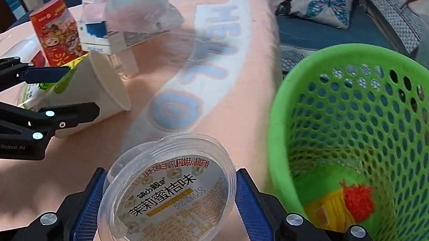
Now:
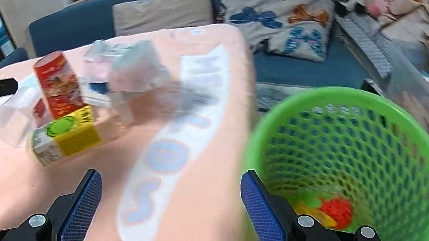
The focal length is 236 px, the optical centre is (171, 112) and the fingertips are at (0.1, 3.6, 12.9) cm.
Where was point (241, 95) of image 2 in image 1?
[263, 45]
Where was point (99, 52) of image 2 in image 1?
out of view
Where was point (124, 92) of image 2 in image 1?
[126, 34]
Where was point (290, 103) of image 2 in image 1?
[317, 58]
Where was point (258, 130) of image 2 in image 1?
[285, 82]
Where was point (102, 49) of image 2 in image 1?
out of view
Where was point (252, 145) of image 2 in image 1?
[276, 101]
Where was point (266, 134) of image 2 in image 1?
[295, 88]
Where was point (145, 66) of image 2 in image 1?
[150, 3]
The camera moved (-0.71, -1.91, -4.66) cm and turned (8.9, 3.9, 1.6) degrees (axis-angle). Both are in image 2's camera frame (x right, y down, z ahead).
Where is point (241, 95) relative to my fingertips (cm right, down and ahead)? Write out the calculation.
Match in image 1: (263, 45)
Lens distortion: too large to triangulate
Depth ≈ 34.2 cm
Right of the camera ≈ 10.5 cm
Down from the camera ≈ -2.5 cm
Offset = (right, down, depth) - fingertips = (10.5, -2.5, 34.2) - (0.1, 3.6, 12.9) = (10.4, -6.1, 21.3) cm
Between the fingers? no
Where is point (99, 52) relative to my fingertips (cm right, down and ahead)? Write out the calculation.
Match in image 1: out of view, so can't triangulate
Depth ≈ 30.5 cm
Right of the camera ≈ -9.7 cm
Down from the camera ≈ -8.1 cm
Offset = (right, down, depth) - fingertips = (-9.7, -8.1, 30.5) - (0.1, 3.6, 12.9) = (-9.8, -11.7, 17.6) cm
Between the fingers? no
